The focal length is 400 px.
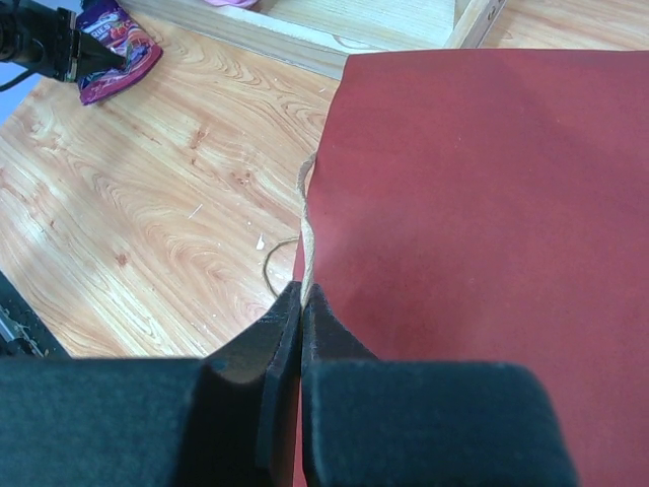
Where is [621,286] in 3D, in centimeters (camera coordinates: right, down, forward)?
(15.7, 2.4, 20.4)

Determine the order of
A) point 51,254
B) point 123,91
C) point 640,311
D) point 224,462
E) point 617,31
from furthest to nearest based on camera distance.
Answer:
point 123,91 > point 51,254 > point 617,31 > point 640,311 > point 224,462

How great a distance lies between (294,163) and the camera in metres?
0.43

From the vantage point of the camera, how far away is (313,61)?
1.448 ft

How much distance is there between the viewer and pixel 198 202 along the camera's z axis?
451 millimetres

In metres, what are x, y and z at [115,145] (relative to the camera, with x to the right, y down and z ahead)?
(-0.271, -0.125, 0.513)

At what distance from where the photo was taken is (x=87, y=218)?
0.49 m

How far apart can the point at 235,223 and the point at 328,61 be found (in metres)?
0.20

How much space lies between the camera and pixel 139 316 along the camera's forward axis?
0.43 m

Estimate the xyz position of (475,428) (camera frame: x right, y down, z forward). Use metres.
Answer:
(0.012, 0.014, 0.030)

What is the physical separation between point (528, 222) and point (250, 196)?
29.1 centimetres

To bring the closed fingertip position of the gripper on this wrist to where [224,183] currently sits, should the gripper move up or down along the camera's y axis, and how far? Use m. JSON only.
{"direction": "up", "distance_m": 0.085}

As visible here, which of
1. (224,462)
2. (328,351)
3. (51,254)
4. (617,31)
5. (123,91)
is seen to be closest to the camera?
(224,462)

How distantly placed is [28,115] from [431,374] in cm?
72.9

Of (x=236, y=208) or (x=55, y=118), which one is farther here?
(x=55, y=118)

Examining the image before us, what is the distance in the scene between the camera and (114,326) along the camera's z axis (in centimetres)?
43.2

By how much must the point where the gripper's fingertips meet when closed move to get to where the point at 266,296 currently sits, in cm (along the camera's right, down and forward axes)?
(-4.9, 3.6, 24.5)

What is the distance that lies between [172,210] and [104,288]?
118 millimetres

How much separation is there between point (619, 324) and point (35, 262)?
1.925ft

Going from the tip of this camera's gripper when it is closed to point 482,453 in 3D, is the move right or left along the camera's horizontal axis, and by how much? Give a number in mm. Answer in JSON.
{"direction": "right", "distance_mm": 18}

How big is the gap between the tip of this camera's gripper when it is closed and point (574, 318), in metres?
0.15

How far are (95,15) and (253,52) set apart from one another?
26.5cm

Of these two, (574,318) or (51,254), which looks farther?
(51,254)

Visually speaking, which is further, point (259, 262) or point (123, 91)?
point (123, 91)

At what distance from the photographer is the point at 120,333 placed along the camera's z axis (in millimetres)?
427

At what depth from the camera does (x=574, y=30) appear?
391 mm

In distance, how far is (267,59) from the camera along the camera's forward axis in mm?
487
